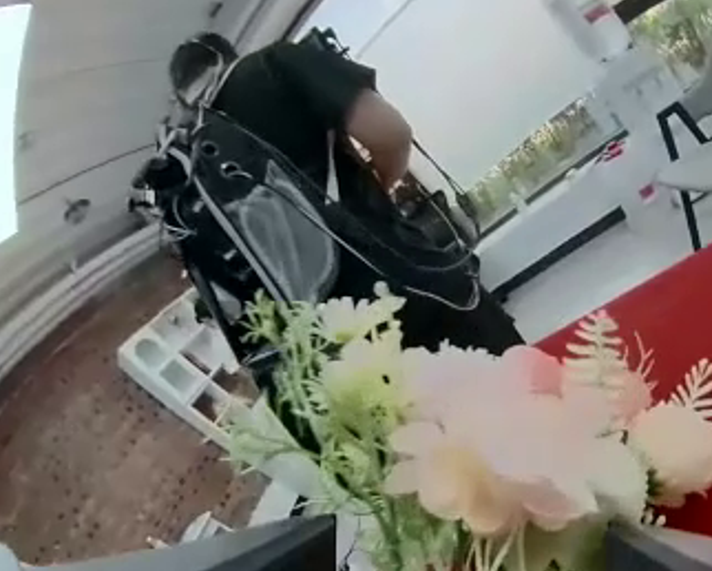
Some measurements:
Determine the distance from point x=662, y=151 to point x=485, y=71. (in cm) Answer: about 130.1 centimeters
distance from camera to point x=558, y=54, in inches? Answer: about 70.9 inches
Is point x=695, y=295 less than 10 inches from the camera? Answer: yep
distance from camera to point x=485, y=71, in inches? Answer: about 81.7 inches
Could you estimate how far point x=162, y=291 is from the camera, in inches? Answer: about 129.1 inches
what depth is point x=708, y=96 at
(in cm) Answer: about 72.4 centimeters
